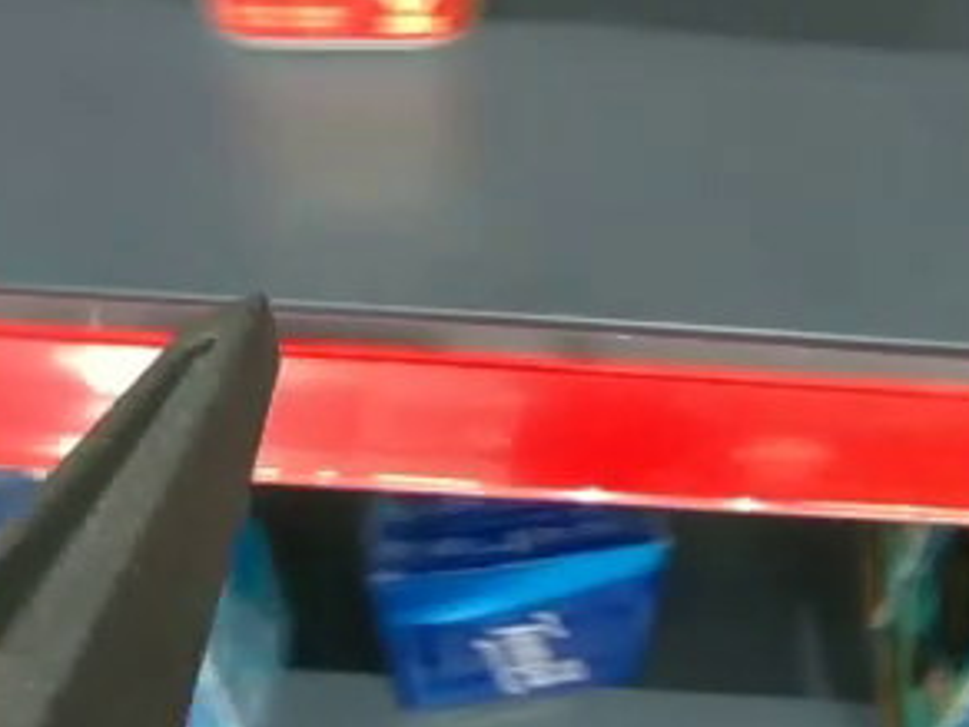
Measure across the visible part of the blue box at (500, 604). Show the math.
Actual size ≈ 14.8 cm
Endpoints: (376, 604), (655, 604)
Apparent size = 655 − 376 = 279 px
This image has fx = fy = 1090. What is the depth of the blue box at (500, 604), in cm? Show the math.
Depth = focal length × actual size ÷ apparent size = 1090 × 14.8 ÷ 279 = 57.8 cm
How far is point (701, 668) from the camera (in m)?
0.669
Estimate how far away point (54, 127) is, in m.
0.323
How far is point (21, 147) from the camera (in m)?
0.317
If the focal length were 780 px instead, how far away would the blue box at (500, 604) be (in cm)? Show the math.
Depth = focal length × actual size ÷ apparent size = 780 × 14.8 ÷ 279 = 41.4 cm
